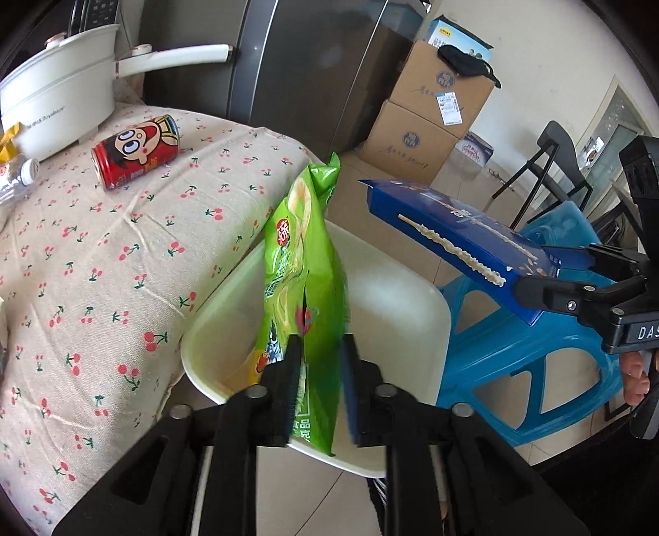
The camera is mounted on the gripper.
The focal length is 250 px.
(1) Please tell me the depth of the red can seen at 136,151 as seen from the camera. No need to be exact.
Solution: 16 centimeters.
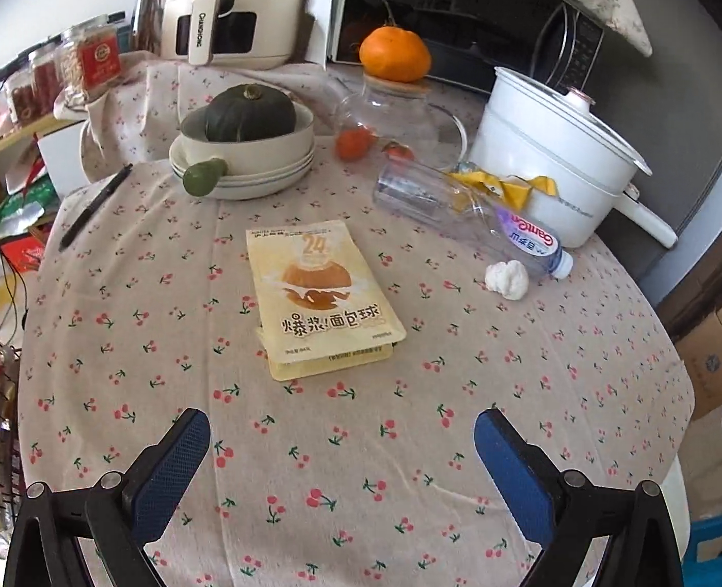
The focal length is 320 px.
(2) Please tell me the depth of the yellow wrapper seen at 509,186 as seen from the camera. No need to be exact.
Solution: 32 centimeters.
